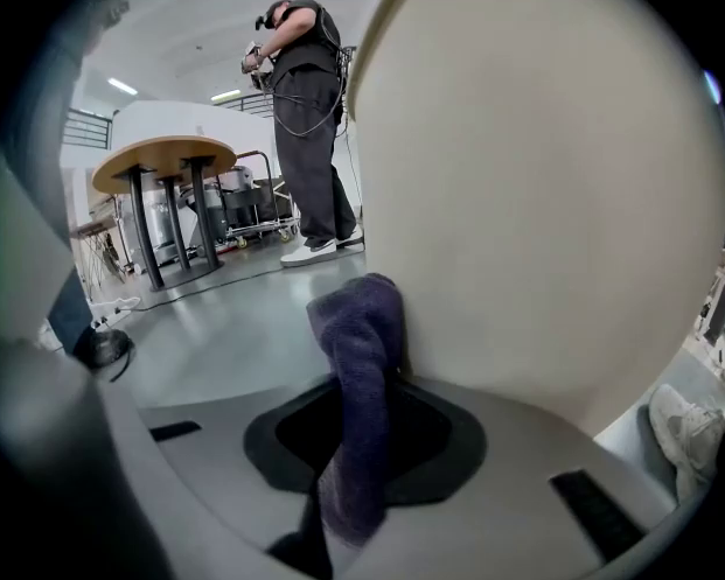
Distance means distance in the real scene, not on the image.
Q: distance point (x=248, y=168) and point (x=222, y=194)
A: 1.07 m
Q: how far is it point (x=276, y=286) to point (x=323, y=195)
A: 0.46 m
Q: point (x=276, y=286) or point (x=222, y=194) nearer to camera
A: Point (x=276, y=286)
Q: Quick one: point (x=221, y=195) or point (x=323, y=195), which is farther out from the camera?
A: Point (x=221, y=195)
